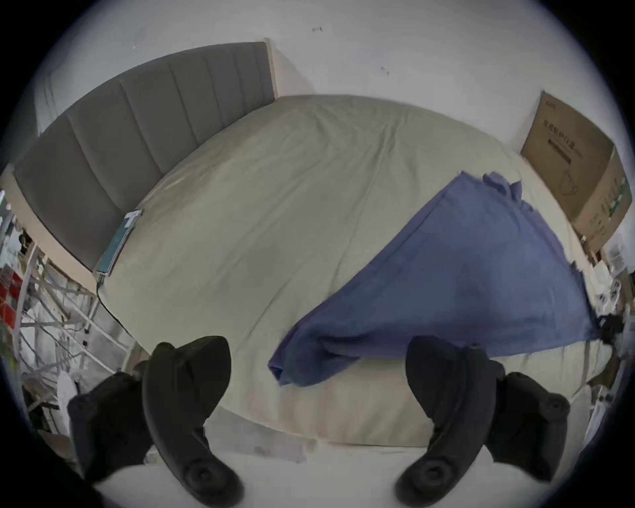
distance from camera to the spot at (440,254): 212 mm.
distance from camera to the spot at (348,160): 333 mm.
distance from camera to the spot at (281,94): 802 mm.
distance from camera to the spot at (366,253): 220 mm.
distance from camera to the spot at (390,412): 122 mm.
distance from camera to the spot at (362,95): 730 mm.
